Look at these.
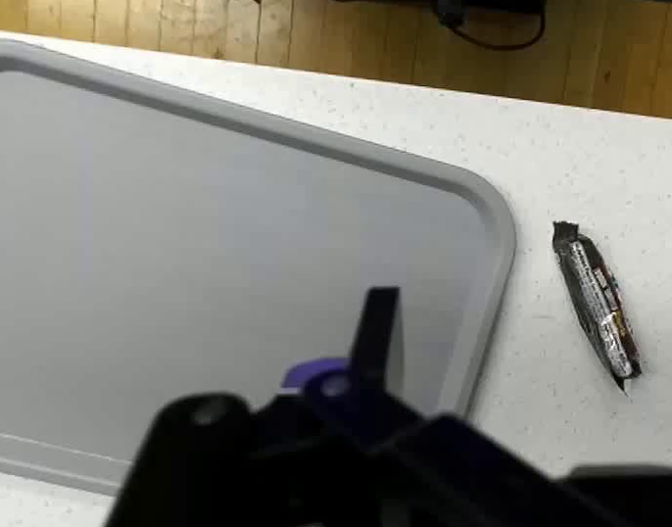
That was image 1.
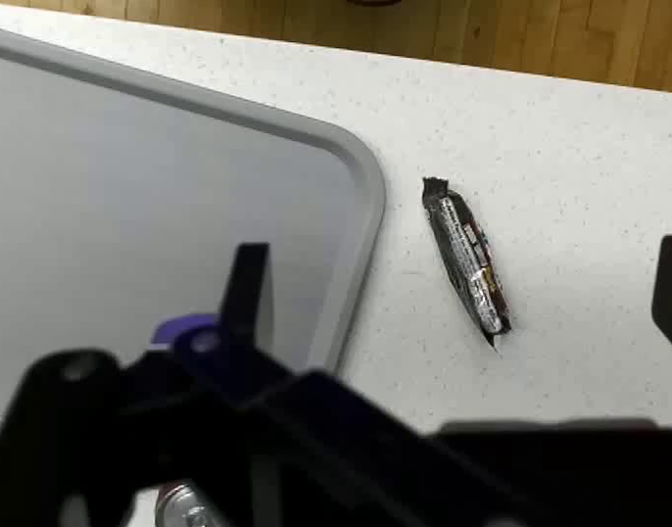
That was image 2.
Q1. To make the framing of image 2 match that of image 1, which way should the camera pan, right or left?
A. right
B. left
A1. B

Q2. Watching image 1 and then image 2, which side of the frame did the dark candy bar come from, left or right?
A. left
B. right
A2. B

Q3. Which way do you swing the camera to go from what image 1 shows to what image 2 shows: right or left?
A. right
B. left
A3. A

